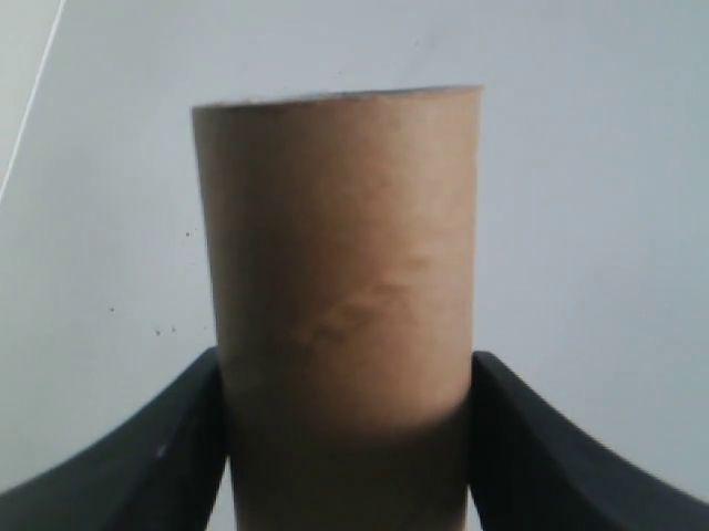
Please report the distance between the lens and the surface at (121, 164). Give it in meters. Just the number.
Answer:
0.676
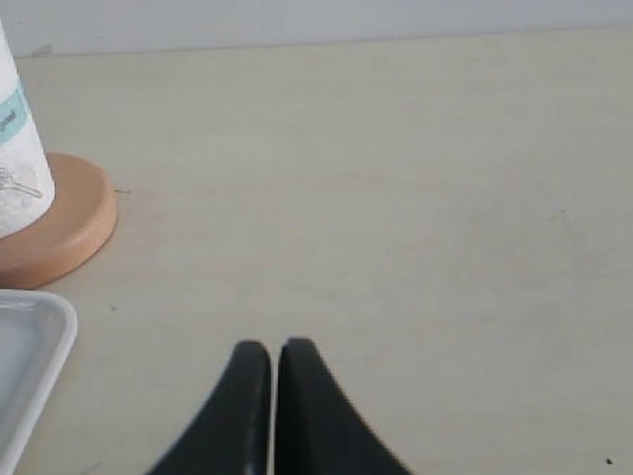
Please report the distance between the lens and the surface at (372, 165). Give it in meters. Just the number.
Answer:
0.485
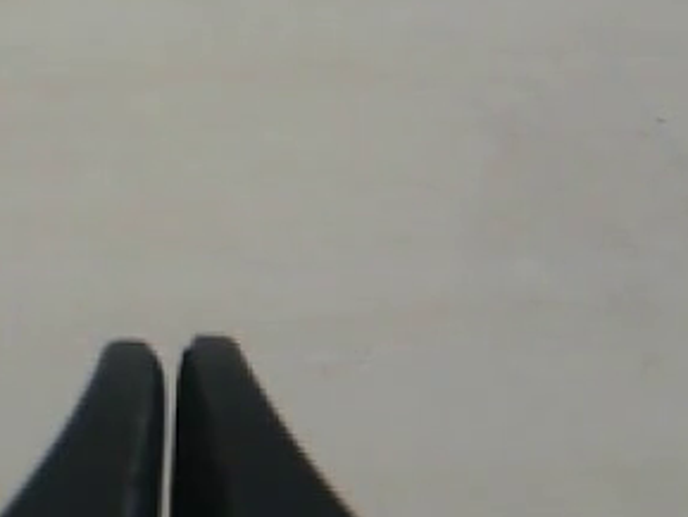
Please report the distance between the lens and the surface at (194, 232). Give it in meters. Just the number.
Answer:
0.391
